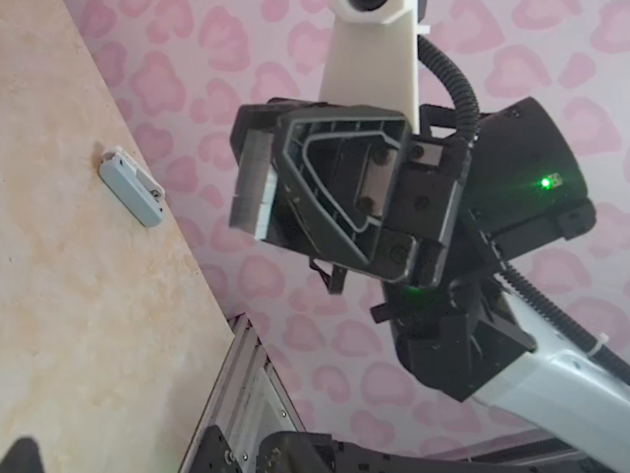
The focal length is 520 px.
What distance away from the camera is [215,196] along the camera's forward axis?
0.770 meters

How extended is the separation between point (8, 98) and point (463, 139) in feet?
1.404

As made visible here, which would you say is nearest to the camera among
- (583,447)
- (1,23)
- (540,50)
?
(583,447)

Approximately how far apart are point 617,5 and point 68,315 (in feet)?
2.150

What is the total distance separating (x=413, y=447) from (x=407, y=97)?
710 mm

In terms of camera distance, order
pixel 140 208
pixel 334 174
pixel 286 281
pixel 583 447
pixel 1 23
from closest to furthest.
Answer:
pixel 334 174 < pixel 583 447 < pixel 1 23 < pixel 140 208 < pixel 286 281

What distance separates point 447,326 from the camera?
1.113ft

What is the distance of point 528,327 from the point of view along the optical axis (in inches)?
14.14

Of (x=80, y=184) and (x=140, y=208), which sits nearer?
(x=80, y=184)

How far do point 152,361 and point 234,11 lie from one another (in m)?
0.438

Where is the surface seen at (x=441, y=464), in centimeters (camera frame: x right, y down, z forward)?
(9.2, 17.0, 49.9)

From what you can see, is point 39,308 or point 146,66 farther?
point 146,66

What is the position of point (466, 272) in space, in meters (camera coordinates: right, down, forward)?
(0.079, 0.017, 0.336)

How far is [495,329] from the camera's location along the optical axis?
346 millimetres

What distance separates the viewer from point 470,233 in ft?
1.063

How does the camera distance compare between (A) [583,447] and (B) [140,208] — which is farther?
(B) [140,208]

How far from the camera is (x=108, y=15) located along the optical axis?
68.8 cm

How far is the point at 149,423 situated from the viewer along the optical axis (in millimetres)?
512

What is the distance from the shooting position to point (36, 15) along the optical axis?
0.550 meters

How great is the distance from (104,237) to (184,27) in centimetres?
32.1

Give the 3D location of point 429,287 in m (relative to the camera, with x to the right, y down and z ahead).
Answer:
(0.045, 0.019, 0.253)

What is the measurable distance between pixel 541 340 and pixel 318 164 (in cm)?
18.9

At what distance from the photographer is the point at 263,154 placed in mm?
198
